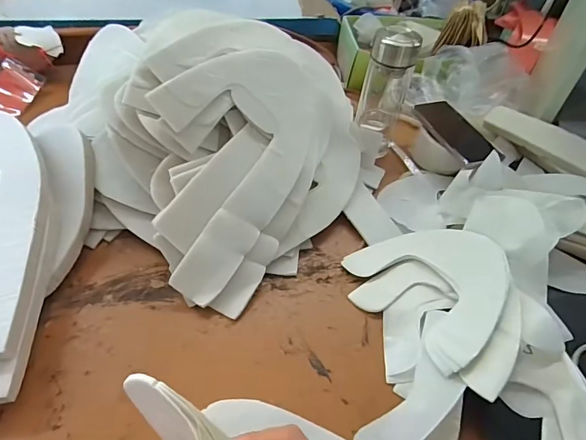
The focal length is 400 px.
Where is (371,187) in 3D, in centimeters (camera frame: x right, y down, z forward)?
(12.3, -5.0, 62.5)

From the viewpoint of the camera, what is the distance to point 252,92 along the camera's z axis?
517 millimetres

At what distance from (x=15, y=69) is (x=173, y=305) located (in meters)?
0.586

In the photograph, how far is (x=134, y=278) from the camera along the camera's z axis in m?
0.496

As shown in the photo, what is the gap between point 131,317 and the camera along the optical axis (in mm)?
459

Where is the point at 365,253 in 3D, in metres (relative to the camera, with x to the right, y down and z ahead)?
(0.098, 0.045, 0.538)

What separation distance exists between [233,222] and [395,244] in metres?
0.220

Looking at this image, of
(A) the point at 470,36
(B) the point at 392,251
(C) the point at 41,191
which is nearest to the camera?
(C) the point at 41,191

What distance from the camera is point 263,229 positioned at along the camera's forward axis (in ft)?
1.637

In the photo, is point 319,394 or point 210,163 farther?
point 210,163

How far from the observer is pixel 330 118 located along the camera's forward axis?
60.2 centimetres

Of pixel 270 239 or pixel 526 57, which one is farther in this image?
pixel 526 57

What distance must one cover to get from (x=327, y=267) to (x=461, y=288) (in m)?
0.165

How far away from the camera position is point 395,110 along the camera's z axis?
64.8 cm

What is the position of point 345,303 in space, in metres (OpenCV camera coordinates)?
(0.065, 0.102, 0.494)

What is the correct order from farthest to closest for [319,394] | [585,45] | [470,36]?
[470,36]
[585,45]
[319,394]

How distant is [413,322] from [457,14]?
2.162ft

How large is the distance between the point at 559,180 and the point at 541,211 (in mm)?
127

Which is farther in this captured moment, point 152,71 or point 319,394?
point 152,71

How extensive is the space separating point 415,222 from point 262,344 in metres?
0.278

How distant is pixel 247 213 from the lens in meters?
0.492

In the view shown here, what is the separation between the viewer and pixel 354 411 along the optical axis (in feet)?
1.339

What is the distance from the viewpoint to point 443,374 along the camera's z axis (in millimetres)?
410
